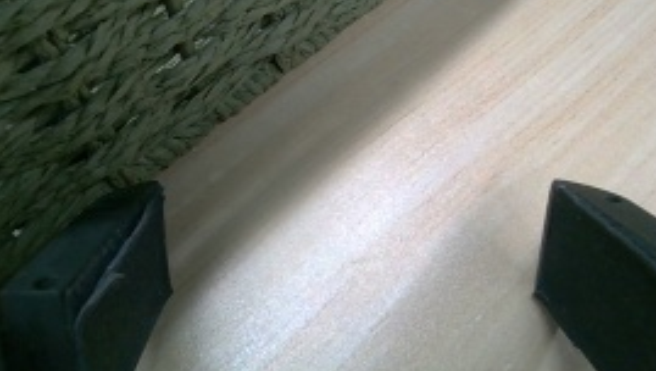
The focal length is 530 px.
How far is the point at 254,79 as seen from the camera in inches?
4.84

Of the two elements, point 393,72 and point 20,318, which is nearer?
point 20,318

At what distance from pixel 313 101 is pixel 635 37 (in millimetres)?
88

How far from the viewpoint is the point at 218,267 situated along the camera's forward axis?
4.17 inches

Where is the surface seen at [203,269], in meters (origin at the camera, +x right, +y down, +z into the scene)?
(-0.025, 0.017, 0.106)

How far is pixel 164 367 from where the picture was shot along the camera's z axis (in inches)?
3.79

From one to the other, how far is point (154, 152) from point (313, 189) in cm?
3.5

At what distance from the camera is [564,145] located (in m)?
0.124

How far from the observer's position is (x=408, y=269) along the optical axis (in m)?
0.108

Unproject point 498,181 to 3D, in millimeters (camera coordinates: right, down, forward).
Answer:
(37, -1, 119)

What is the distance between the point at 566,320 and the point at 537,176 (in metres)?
0.041

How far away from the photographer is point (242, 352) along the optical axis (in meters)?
0.099

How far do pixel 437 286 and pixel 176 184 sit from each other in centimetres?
5.7

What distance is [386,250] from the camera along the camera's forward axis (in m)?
0.110

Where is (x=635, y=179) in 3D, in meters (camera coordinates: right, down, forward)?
(0.068, -0.001, 0.120)

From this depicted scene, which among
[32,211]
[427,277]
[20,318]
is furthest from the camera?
[427,277]

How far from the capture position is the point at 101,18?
0.073 m

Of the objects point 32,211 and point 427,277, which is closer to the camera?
point 32,211

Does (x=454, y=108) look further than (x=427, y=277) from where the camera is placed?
Yes

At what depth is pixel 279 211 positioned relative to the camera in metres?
0.113

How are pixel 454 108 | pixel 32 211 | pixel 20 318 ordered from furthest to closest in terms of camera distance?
pixel 454 108, pixel 32 211, pixel 20 318

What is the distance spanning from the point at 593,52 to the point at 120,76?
116mm

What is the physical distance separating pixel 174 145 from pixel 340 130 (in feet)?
0.128
